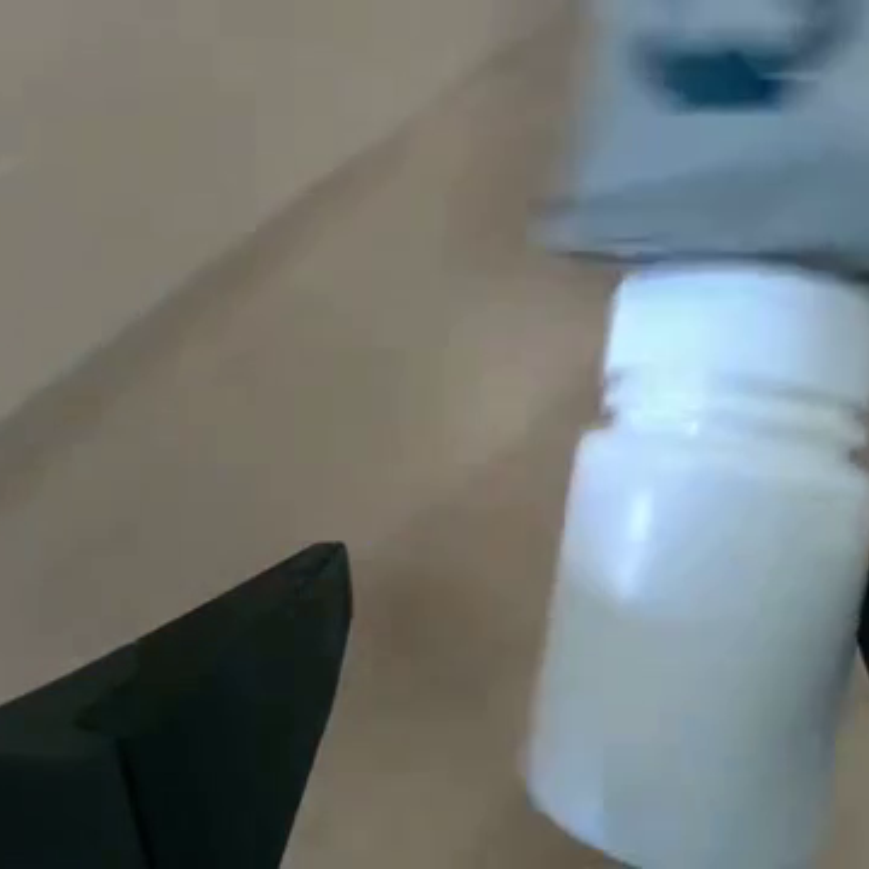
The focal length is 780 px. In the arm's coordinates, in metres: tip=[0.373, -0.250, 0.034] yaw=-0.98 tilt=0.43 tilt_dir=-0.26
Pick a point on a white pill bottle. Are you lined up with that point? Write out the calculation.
White pill bottle: at (706, 580)
Spot straight below the gripper: (605, 578)
Error right in the image ≈ 0.004 m
Error up in the image ≈ 0.004 m
Image right, in the arm's axes = (cos(yaw), sin(yaw)) = (cos(-0.98), sin(-0.98)) = (0.557, -0.830)
Image up, in the arm's axes = (-sin(yaw), cos(yaw)) = (0.830, 0.557)
Move = error right × image right + error up × image up = 0.004 × (0.557, -0.830) + 0.004 × (0.830, 0.557) = (0.006, -0.001) m
Goal = tip + move = (0.373, -0.250) + (0.006, -0.001) = (0.379, -0.251) m
Length of the move = √(0.006² + (-0.001)²) = 0.006 m
Lined up (within 0.02 m)? 0.006 < 0.02, so yes
